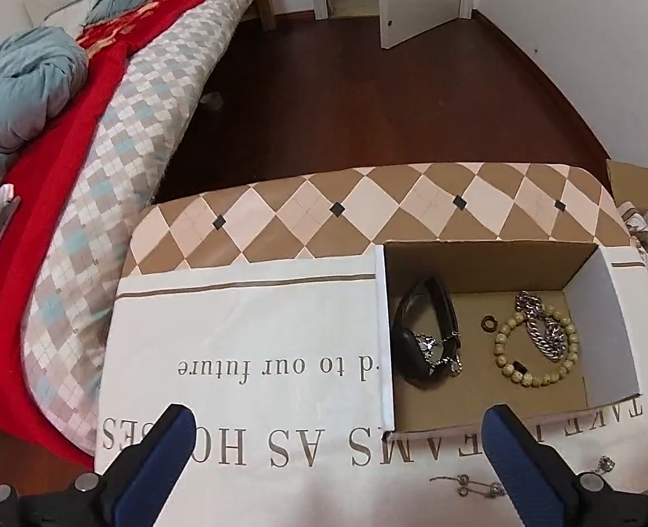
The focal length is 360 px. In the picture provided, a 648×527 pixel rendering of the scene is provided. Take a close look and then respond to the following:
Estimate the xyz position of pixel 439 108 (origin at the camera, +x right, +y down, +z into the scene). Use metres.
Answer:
(0.406, -0.572, 1.151)

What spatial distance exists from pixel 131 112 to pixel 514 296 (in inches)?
24.22

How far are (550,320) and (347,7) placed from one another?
233.6 centimetres

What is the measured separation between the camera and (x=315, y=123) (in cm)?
115.5

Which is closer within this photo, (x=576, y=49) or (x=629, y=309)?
(x=629, y=309)

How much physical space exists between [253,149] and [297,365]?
0.989 meters

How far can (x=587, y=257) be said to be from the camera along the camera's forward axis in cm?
22.7

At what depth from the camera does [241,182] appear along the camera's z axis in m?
1.038

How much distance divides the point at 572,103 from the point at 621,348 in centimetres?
130.6

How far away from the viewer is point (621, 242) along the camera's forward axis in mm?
288

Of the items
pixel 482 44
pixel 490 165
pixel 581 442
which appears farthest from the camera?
pixel 482 44

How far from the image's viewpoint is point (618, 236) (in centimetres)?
29.2

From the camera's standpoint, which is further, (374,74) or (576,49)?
(374,74)

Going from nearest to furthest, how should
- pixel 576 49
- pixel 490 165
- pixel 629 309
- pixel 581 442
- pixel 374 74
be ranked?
1. pixel 581 442
2. pixel 629 309
3. pixel 490 165
4. pixel 576 49
5. pixel 374 74

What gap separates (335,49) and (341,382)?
166.2 centimetres

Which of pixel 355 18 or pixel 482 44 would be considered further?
pixel 355 18

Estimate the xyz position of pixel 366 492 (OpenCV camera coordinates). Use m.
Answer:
(0.029, 0.159, 0.209)

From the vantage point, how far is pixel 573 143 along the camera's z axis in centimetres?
102.5

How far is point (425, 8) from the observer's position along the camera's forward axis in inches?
56.37

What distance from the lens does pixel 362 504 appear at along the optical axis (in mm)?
205

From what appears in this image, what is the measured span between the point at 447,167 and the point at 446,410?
253 millimetres

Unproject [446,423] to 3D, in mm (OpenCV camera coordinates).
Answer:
(89, 115, 228)

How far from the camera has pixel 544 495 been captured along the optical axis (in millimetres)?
58
